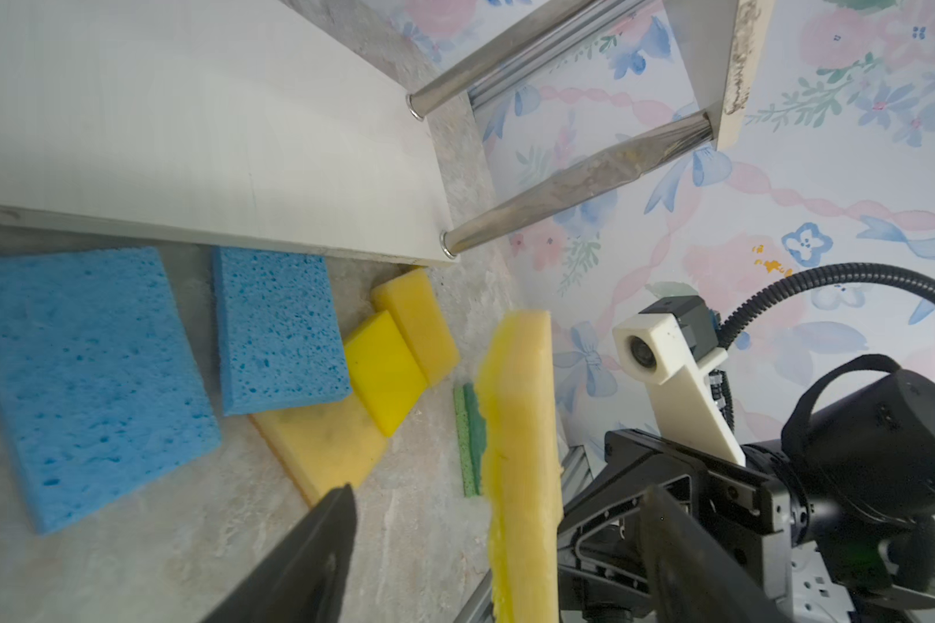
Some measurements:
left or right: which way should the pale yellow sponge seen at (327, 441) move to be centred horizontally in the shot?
right
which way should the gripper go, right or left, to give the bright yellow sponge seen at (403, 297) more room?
right
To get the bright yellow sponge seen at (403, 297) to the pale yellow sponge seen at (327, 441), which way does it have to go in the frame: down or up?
down
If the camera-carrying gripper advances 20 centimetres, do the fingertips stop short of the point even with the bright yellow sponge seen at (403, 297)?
yes
